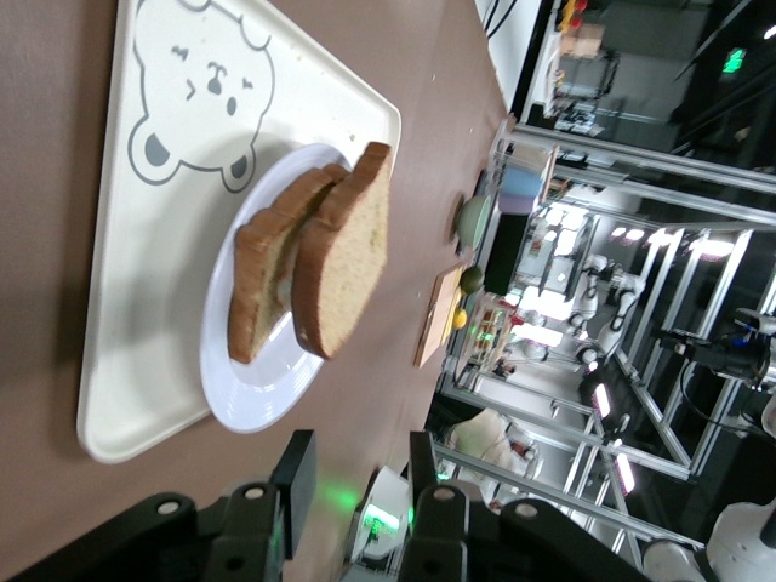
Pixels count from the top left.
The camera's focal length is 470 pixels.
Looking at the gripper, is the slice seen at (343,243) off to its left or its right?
Left.

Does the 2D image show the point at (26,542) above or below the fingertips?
Below.

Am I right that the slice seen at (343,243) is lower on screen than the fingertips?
No.

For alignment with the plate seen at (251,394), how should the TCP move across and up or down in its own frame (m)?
Left 0.097 m / down 0.030 m.

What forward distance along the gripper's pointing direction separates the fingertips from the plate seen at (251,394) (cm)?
19.3 cm.

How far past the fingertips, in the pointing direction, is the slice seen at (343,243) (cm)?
13.9 cm.

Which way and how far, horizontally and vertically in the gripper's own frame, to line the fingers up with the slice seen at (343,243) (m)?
Left 0.020 m / up 0.084 m.

